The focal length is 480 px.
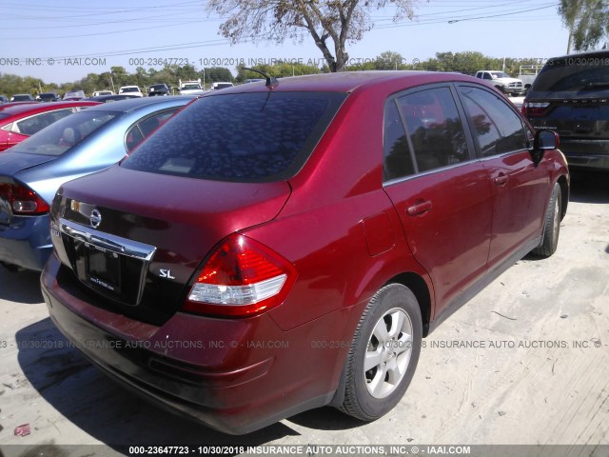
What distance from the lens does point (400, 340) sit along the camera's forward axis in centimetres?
256

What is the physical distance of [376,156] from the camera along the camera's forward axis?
7.82ft

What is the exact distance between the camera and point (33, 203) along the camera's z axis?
3.72 metres

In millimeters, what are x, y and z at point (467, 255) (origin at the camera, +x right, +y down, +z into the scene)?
(1016, 169, 3014)

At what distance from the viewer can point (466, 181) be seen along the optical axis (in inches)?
115

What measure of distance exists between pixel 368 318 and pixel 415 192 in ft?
2.39

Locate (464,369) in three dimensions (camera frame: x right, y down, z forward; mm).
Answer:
(980, 864, 2961)

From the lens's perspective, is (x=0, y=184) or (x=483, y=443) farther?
(x=0, y=184)

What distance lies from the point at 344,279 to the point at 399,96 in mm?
1149

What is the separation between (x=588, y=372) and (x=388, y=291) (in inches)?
58.4

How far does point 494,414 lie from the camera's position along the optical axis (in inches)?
101

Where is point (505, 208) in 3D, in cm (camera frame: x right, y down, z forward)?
(140, -14, 338)

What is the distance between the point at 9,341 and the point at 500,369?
11.0 ft

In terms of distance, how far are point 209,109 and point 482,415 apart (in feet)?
7.51

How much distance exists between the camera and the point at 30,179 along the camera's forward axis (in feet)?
12.2

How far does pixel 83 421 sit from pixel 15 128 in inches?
233

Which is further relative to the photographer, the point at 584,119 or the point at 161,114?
the point at 584,119

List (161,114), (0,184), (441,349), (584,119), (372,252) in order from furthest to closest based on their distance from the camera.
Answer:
(584,119), (161,114), (0,184), (441,349), (372,252)

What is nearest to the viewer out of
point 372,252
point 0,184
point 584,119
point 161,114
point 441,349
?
point 372,252

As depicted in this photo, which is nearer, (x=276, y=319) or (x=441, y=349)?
(x=276, y=319)

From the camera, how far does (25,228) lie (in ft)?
12.1

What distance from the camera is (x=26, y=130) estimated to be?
717 cm

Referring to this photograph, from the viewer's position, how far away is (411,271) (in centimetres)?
250
